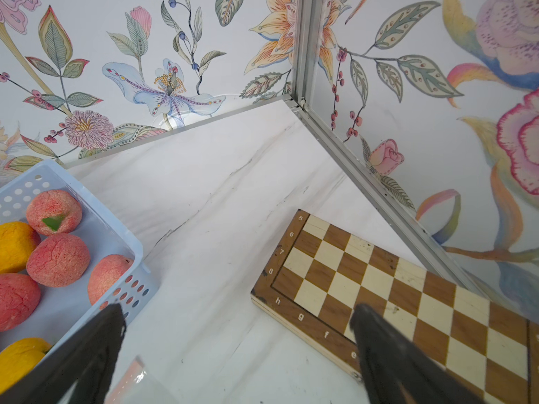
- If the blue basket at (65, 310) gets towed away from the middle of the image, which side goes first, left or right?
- Left
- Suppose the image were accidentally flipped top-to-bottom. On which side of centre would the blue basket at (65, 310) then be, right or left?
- Left
